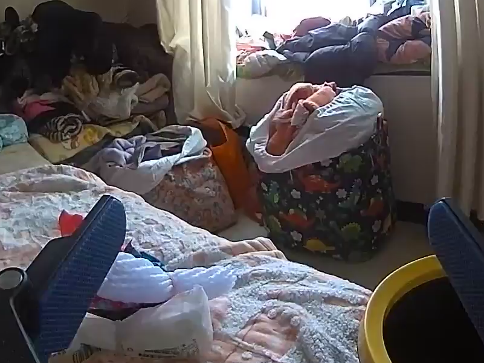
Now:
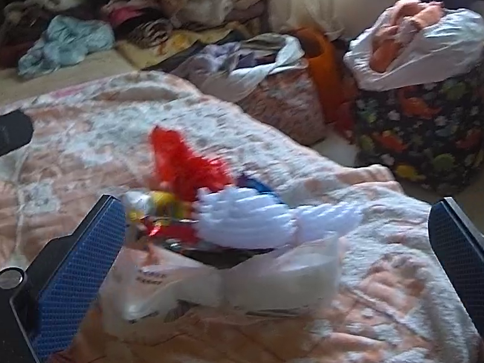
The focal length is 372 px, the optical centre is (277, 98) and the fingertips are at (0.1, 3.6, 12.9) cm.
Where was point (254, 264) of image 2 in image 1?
[139, 314]
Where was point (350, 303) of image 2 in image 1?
[231, 348]
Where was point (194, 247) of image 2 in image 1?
[96, 306]
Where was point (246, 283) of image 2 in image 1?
[135, 329]
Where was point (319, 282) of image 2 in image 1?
[191, 325]
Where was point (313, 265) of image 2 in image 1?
[185, 312]
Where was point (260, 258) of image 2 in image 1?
[145, 310]
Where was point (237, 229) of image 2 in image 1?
[120, 284]
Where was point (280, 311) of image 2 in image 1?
[163, 351]
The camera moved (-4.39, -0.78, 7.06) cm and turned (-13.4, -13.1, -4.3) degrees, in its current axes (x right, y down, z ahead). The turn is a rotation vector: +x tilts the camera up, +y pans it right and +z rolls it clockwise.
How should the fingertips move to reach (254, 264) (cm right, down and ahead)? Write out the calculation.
Same point in image 1: (139, 314)
Lens distortion: too large to triangulate
Estimated depth ≈ 23.9 cm
Right of the camera ≈ -1.6 cm
Down from the camera ≈ 11.5 cm
From the fingertips = (right, down, depth) − fingertips = (-1.6, 11.5, 23.9) − (0.1, 3.6, 12.9) = (-1.7, 7.9, 11.0) cm
Is that point where the fingertips would close? no
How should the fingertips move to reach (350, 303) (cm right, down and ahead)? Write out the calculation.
Same point in image 1: (231, 348)
Lens distortion: too large to triangulate
Estimated depth ≈ 25.7 cm
Right of the camera ≈ 5.8 cm
Down from the camera ≈ 16.2 cm
From the fingertips = (right, down, depth) − fingertips = (5.8, 16.2, 25.7) − (0.1, 3.6, 12.9) = (5.7, 12.6, 12.8) cm
Is that point where the fingertips would close? no
